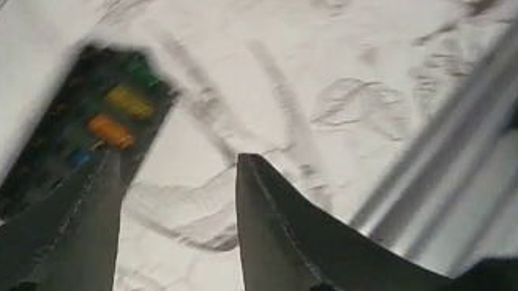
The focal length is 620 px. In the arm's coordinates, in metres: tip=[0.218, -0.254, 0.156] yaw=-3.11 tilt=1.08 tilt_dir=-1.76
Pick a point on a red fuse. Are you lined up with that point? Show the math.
Red fuse: pixel (105, 127)
Where the gripper would land if it went straight down: (49, 177)
Error right in the picture ≈ 0.018 m
Error up in the picture ≈ 0.020 m
Picture right, in the arm's axes = (cos(yaw), sin(yaw)) = (cos(-3.11), sin(-3.11)) = (-1.000, -0.032)
Picture up, in the arm's axes = (-sin(yaw), cos(yaw)) = (0.032, -1.000)
Move = error right × picture right + error up × picture up = 0.018 × (-1.000, -0.032) + 0.020 × (0.032, -1.000) = (-0.017, -0.021) m
New position = tip + move = (0.218, -0.254) + (-0.017, -0.021) = (0.201, -0.275) m
Length of the move = √((-0.017)² + (-0.021)²) = 0.027 m
Lined up (within 0.02 m)? 0.027 ≥ 0.02, so no
